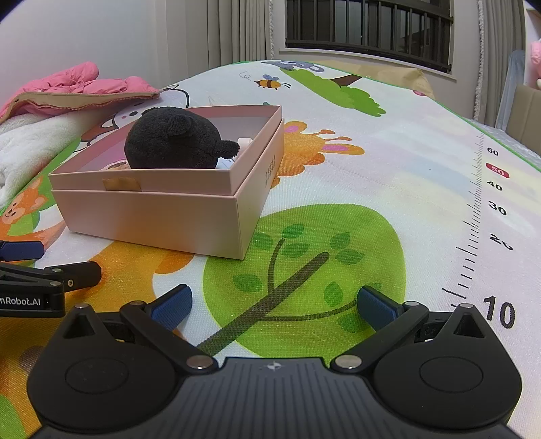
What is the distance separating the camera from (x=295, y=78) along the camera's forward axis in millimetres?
543

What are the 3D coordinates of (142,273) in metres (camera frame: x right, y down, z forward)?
(-0.095, 0.033, 0.163)

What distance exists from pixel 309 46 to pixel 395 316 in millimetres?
2121

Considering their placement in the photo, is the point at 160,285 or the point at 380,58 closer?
the point at 160,285

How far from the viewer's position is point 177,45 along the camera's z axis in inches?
46.27

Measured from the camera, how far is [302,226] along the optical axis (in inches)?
7.97

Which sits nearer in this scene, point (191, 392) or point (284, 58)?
point (191, 392)

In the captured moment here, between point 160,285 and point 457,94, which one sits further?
point 457,94

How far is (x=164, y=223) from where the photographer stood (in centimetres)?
16.1

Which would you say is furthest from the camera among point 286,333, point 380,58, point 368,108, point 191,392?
point 380,58

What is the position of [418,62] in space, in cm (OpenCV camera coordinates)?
(116.1, -132.9, 145.7)

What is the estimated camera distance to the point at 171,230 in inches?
6.48

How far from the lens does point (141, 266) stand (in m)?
0.169

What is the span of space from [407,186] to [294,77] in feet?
1.477

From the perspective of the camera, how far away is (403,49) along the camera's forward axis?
1461 mm

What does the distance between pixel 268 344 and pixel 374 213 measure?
5.87 inches

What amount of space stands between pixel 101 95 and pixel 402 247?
55.4 cm

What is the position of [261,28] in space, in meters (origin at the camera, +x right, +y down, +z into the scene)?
(-0.094, -1.513, 1.468)

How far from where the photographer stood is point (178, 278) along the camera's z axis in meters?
0.161

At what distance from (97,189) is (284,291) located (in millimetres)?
148

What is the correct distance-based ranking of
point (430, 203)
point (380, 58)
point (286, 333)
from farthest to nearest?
point (380, 58)
point (430, 203)
point (286, 333)

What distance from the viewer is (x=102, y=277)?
157 millimetres

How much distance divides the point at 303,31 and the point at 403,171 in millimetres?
1950
